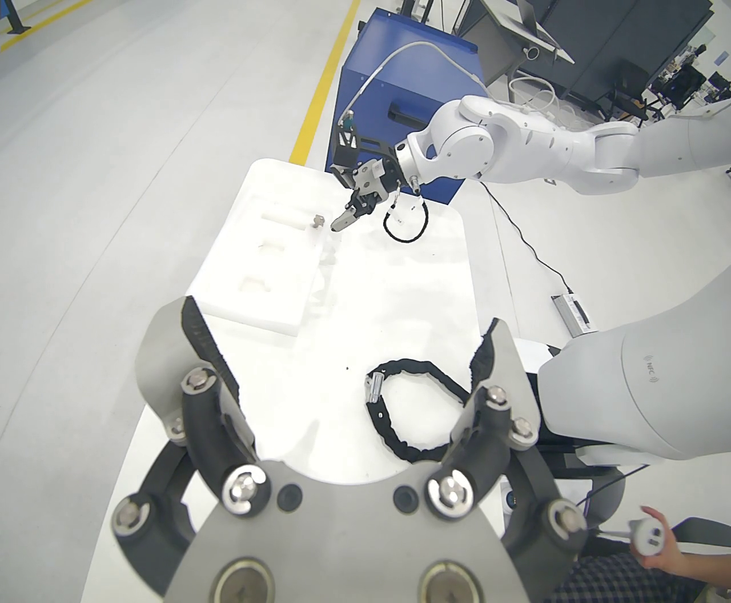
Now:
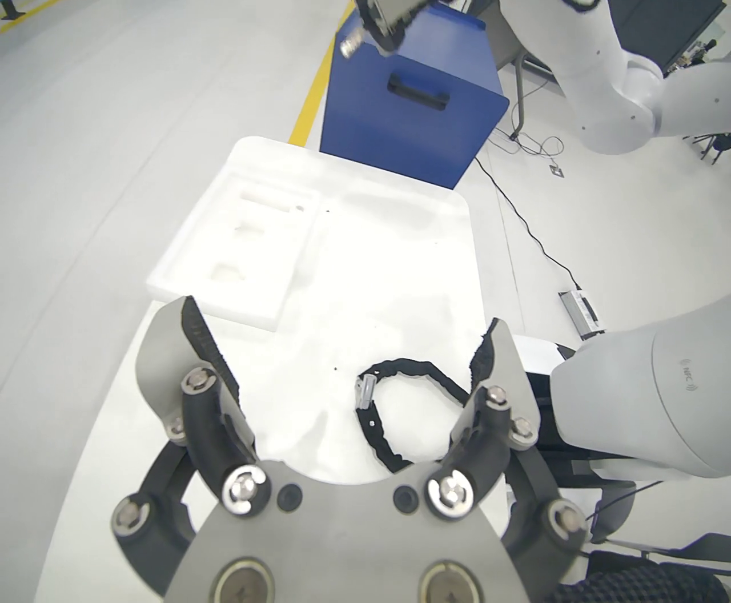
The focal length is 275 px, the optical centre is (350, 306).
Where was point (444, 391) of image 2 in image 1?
[443, 388]
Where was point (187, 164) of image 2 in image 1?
[196, 178]
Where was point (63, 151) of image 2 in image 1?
[76, 165]
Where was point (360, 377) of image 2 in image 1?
[369, 375]
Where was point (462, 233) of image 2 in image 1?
[458, 245]
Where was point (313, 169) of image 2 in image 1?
[324, 189]
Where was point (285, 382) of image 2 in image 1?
[305, 380]
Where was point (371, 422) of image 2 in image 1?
[380, 414]
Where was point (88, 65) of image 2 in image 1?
[96, 80]
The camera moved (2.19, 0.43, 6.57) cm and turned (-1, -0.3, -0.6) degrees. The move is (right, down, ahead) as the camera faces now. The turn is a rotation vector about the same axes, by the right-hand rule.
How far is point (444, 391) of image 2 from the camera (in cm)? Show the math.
In image 1: (443, 388)
Lens distortion: small
Corrected for the turn = (443, 388) rotated by (1, 0.3, 0.6) degrees = (443, 384)
Disparity in y = 384 - 391 = -7 px, too small to triangulate
Depth ≈ 46.0 cm
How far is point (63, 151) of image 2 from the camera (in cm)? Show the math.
In image 1: (76, 165)
Lens distortion: too large to triangulate
Depth ≈ 120.8 cm
